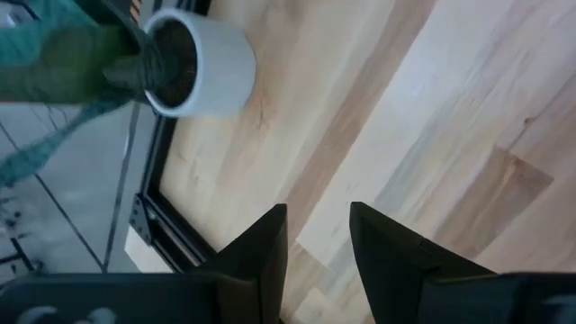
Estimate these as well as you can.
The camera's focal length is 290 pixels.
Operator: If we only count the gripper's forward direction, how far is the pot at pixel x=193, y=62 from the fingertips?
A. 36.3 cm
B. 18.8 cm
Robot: B
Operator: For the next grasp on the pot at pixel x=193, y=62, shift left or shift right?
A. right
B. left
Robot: B
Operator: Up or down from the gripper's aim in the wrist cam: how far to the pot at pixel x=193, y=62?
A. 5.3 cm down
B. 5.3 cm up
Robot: B
